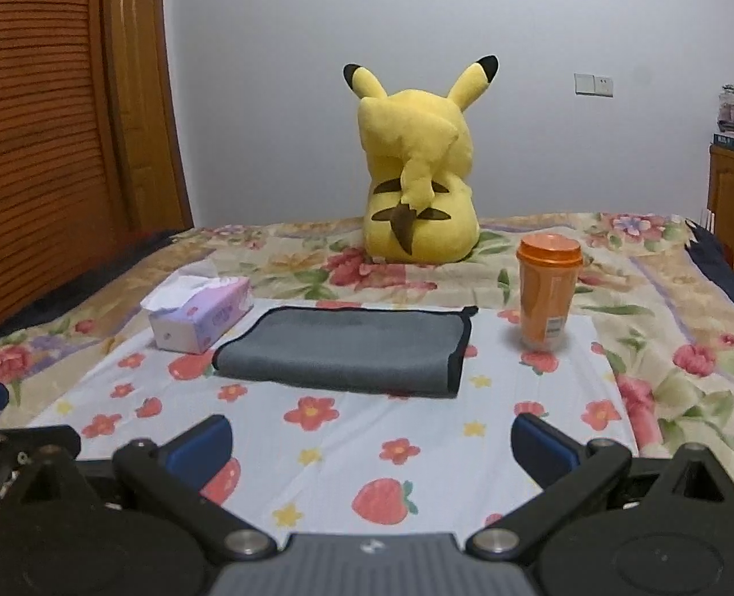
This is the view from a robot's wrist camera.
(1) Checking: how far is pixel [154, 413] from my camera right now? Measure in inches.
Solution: 17.2 inches
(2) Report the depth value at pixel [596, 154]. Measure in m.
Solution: 1.537 metres
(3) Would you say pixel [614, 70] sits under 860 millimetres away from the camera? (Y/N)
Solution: N
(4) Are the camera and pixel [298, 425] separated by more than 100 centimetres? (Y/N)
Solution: N
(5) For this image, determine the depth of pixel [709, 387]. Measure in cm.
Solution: 39.4 centimetres
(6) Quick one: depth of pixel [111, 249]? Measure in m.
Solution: 0.985 metres
